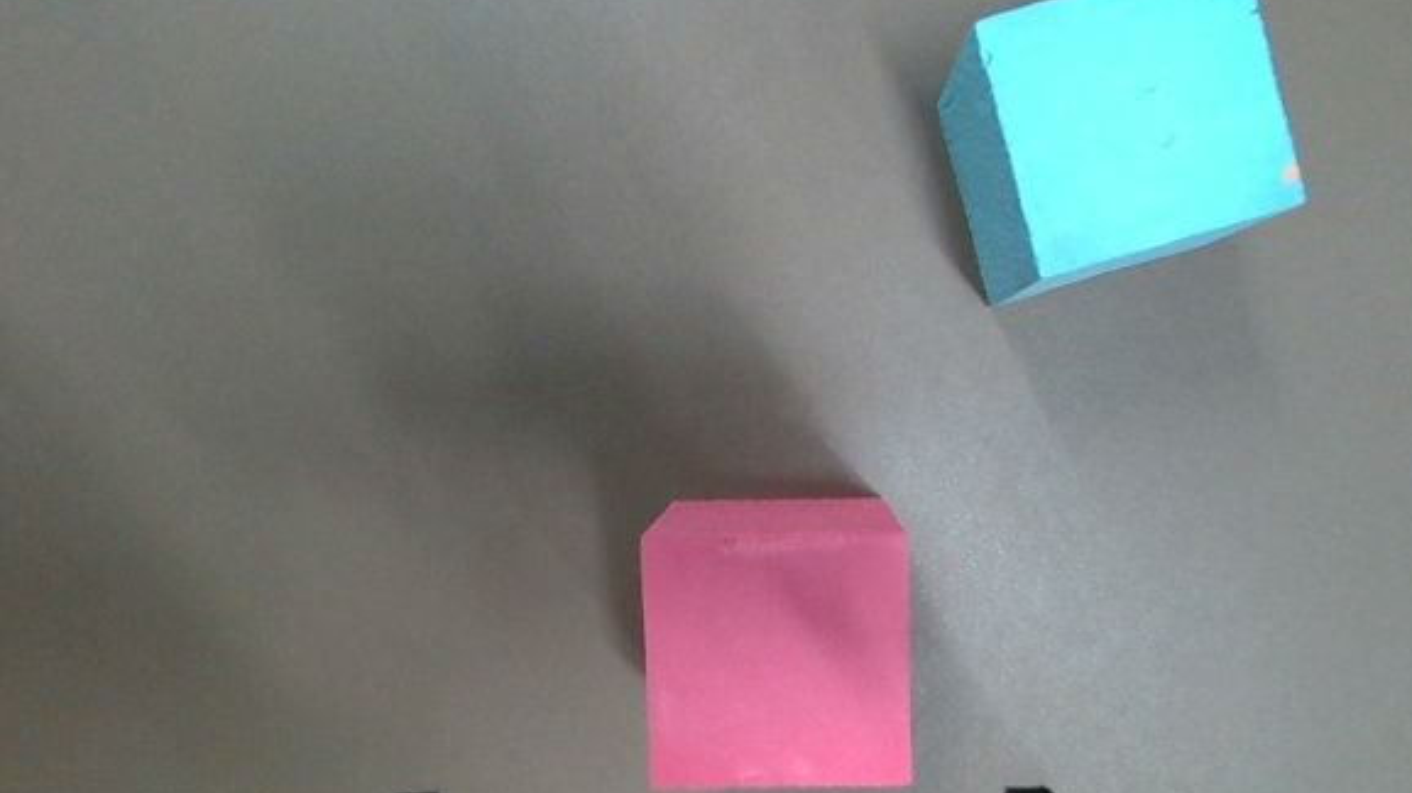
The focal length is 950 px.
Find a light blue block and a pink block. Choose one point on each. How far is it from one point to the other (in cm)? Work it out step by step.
Light blue block: pixel (1112, 111), depth ≈ 20.5 cm
Pink block: pixel (774, 600), depth ≈ 20.9 cm
Offset across the image ≈ 13.0 cm
Depth offset = 20.9 - 20.5 = 0.4 cm
Straight-line distance = sqrt(offset across the image^2 + depth offset^2) = sqrt(13.0^2 + 0.4^2) = 13.0 cm
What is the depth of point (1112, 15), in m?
0.204
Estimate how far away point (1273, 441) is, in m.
0.266
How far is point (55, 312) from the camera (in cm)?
26.5
